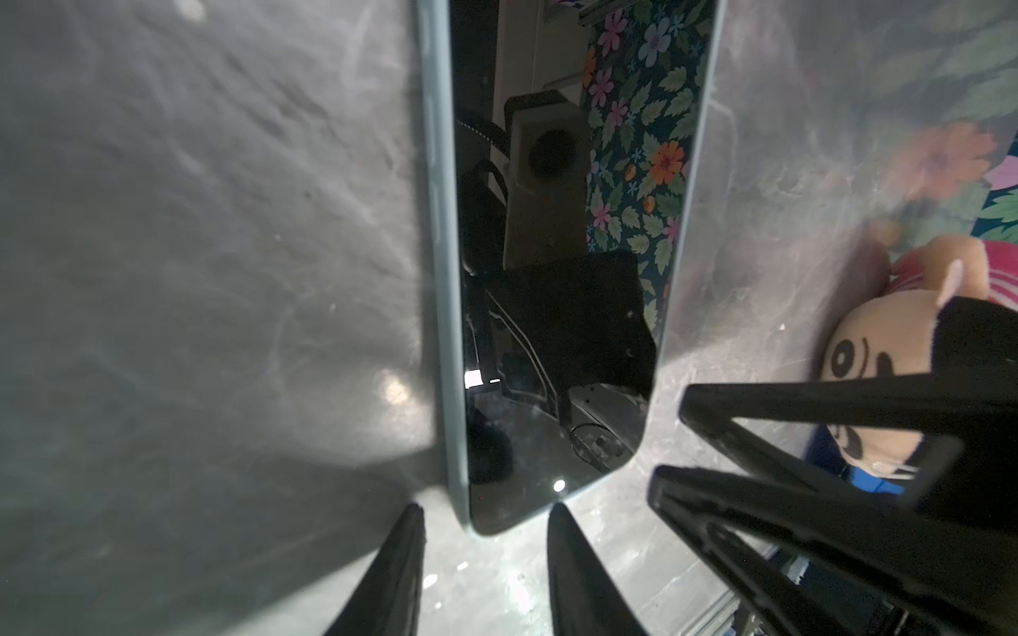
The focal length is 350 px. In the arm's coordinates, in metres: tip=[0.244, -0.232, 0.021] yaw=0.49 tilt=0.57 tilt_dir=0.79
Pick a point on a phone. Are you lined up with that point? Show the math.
Phone: pixel (550, 330)
Spot straight below the gripper: (479, 518)
Error right in the picture ≈ 0.021 m
Error up in the picture ≈ 0.046 m
Picture right, in the arm's axes = (cos(yaw), sin(yaw)) = (cos(0.49), sin(0.49)) = (0.882, 0.471)
Picture up, in the arm's axes = (-sin(yaw), cos(yaw)) = (-0.471, 0.882)
Move = error right × picture right + error up × picture up = 0.021 × (0.882, 0.471) + 0.046 × (-0.471, 0.882) = (-0.003, 0.050) m
Goal = tip + move = (0.244, -0.232) + (-0.003, 0.050) = (0.241, -0.182) m
Length of the move = √((-0.003)² + 0.050²) = 0.050 m
Lined up (within 0.02 m)? 0.050 ≥ 0.02, so no
